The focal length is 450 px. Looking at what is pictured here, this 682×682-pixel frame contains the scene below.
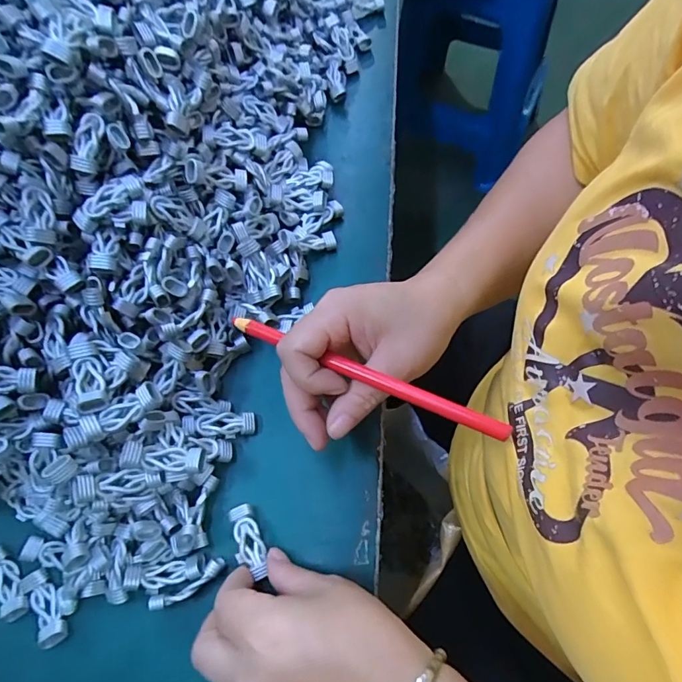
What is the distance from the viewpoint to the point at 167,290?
303 mm

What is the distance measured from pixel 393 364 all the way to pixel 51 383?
0.218 metres

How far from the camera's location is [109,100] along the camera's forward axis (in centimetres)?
30.4

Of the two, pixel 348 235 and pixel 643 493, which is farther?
pixel 348 235

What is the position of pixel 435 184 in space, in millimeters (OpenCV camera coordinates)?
(272, -427, 1280)

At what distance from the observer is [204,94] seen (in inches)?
13.33

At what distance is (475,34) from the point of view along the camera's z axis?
1.257 metres

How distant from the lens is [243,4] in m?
0.387

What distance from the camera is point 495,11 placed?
94.7 cm

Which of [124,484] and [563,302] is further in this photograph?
[124,484]

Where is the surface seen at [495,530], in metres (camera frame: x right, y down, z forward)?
(0.113, 0.138, 0.305)

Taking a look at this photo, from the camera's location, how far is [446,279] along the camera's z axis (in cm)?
26.2

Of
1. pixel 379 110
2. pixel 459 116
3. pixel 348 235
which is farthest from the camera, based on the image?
pixel 459 116

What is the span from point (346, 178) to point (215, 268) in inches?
5.80

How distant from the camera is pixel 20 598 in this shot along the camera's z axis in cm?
27.2

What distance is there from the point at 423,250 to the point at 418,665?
4.541ft

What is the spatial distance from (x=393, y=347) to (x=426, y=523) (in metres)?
0.572

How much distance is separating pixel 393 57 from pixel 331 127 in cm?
10.1

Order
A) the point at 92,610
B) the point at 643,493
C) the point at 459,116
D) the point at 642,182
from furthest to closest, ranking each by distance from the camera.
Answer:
the point at 459,116, the point at 92,610, the point at 642,182, the point at 643,493

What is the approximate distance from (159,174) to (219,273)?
7.6 cm

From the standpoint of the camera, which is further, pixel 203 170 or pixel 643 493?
pixel 203 170

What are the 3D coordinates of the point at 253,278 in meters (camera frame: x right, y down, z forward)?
(-0.062, -0.043, 0.340)

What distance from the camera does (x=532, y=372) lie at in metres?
0.224
